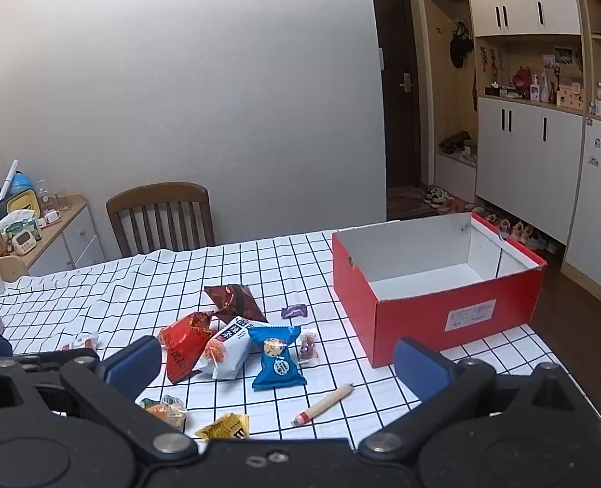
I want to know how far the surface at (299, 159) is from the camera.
~138.4 centimetres.
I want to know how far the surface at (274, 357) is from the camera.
~41.3 centimetres.
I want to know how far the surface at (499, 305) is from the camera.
~42.0 centimetres.
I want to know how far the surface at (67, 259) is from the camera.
~99.0 centimetres.
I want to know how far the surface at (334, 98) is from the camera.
~131.5 centimetres.
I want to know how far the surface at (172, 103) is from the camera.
~118.7 centimetres.
